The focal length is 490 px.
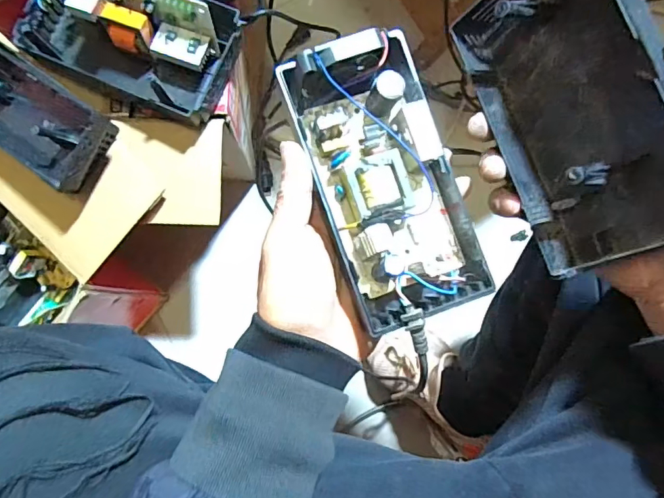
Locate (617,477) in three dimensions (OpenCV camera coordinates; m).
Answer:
(0.180, 0.145, 0.318)

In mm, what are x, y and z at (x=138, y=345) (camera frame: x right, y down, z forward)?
(-145, 72, 353)

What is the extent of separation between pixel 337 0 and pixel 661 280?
75.6 cm

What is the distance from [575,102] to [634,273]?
103mm

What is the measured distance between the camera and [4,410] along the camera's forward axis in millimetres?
256

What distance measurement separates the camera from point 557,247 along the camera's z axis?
0.948 feet

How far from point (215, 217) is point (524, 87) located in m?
0.34

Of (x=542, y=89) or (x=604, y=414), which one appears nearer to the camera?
(x=542, y=89)

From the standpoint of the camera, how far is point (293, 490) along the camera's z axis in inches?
10.37

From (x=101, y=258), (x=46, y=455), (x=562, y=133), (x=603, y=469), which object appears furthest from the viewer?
(x=101, y=258)

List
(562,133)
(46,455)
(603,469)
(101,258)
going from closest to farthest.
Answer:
(46,455) → (562,133) → (603,469) → (101,258)

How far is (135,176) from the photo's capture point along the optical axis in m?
0.52

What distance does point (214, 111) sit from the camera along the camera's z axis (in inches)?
20.75

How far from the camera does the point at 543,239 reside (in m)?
0.28

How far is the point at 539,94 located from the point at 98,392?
0.32 m

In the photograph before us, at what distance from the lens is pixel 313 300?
0.924 feet

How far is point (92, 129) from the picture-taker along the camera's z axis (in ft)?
1.46

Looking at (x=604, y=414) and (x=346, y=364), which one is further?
(x=604, y=414)

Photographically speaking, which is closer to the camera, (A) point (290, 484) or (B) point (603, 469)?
(A) point (290, 484)

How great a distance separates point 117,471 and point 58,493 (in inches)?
1.23

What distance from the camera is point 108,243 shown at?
51.2 centimetres

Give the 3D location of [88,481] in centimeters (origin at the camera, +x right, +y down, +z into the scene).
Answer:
(-13.7, 13.1, 26.3)

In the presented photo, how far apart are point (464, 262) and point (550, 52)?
130 millimetres
